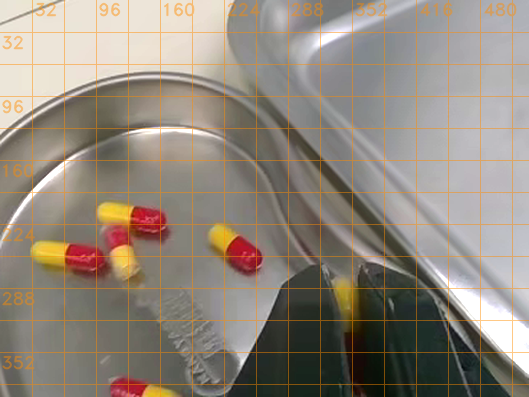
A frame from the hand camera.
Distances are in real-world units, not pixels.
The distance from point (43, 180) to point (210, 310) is 7.6 cm.
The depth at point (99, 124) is 19.9 cm.
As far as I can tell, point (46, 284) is 17.2 cm from the camera.
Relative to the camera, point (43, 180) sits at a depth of 19.6 cm.
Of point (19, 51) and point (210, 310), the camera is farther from point (19, 51).
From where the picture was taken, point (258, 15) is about 21.2 cm away.
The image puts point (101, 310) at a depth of 16.7 cm.
